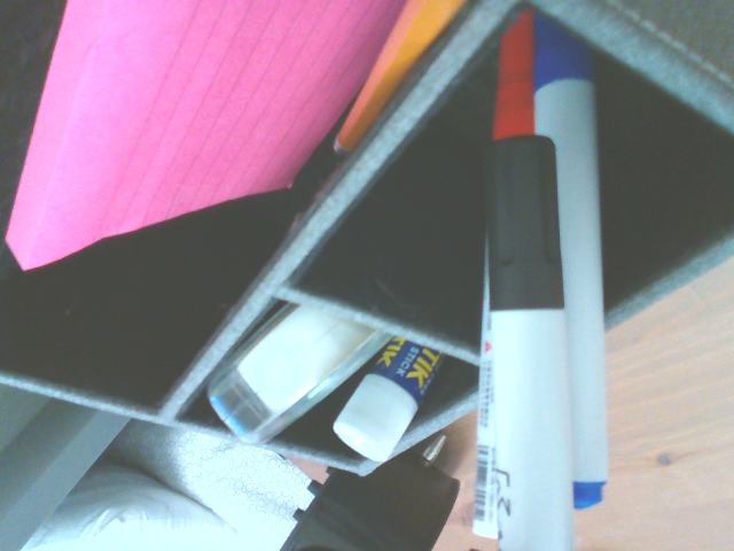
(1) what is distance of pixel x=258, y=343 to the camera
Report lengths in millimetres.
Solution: Its depth is about 180 mm.
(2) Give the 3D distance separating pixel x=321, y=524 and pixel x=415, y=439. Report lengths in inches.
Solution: Best guess: 3.7 in.
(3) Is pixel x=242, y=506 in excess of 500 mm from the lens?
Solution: yes
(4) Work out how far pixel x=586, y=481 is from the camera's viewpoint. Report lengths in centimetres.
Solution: Around 12.7 cm.
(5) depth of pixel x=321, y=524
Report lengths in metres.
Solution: About 0.289 m.
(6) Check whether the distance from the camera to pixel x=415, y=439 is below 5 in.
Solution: no
